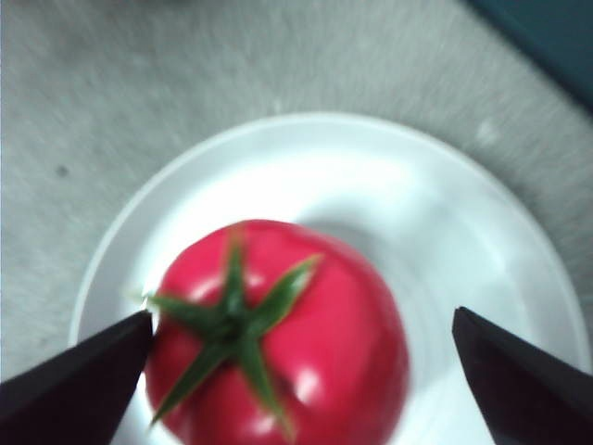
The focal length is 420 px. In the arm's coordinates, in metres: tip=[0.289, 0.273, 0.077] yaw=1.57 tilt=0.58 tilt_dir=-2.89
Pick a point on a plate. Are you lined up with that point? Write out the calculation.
Plate: pixel (463, 213)
Spot straight below the gripper: (307, 321)
Gap right in the image ≈ 0.055 m
Gap up in the image ≈ 0.040 m
Image right, in the arm's axes = (cos(yaw), sin(yaw)) = (cos(1.57), sin(1.57)) = (0.001, 1.000)
Image up, in the arm's axes = (-sin(yaw), cos(yaw)) = (-1.000, 0.001)
Move = gap right × image right + gap up × image up = 0.055 × (0.001, 1.000) + 0.040 × (-1.000, 0.001) = (-0.040, 0.055) m
Target = tip + move = (0.289, 0.273) + (-0.040, 0.055) = (0.249, 0.328) m
Distance to move = √((-0.040)² + 0.055²) = 0.068 m
Lined up (within 0.02 m)? 0.068 ≥ 0.02, so no
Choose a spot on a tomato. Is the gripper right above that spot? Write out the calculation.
Tomato: pixel (279, 335)
Spot straight below the gripper: (307, 321)
Gap right in the image ≈ -0.004 m
Gap up in the image ≈ -0.003 m
Image right, in the arm's axes = (cos(yaw), sin(yaw)) = (cos(1.57), sin(1.57)) = (0.001, 1.000)
Image up, in the arm's axes = (-sin(yaw), cos(yaw)) = (-1.000, 0.001)
Move = gap right × image right + gap up × image up = -0.004 × (0.001, 1.000) + (-0.003) × (-1.000, 0.001) = (0.003, -0.004) m
Target = tip + move = (0.289, 0.273) + (0.003, -0.004) = (0.292, 0.269) m
Distance to move = √(0.003² + (-0.004)²) = 0.005 m
Lined up (within 0.02 m)? 0.005 < 0.02, so yes
